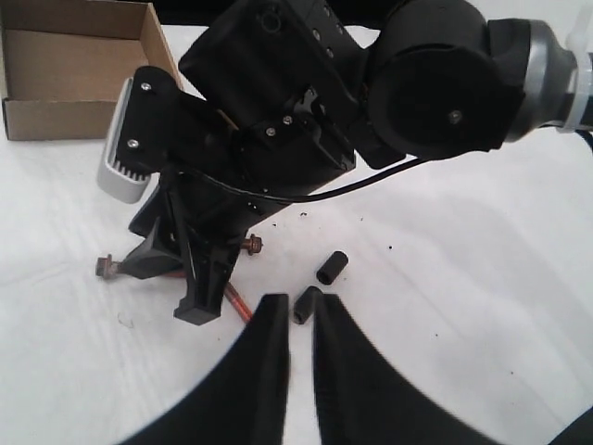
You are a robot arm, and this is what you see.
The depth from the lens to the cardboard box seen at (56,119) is 0.400 m.
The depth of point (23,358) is 0.314 m.
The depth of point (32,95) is 0.437 m.
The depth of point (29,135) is 0.405 m.
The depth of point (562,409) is 0.465 m.
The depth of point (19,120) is 0.387 m.
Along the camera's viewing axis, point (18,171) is 0.390 m out.
